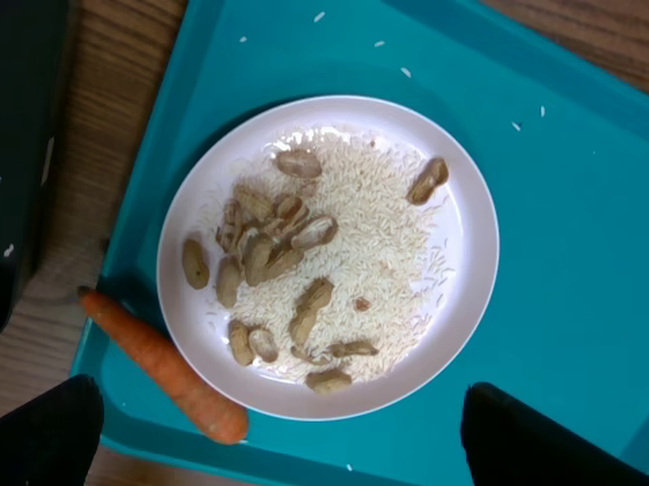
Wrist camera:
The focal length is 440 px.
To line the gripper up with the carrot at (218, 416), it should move 4 cm left and 12 cm down.
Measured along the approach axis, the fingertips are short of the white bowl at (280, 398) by 12 cm.
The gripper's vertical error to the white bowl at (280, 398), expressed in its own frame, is 13 cm down.
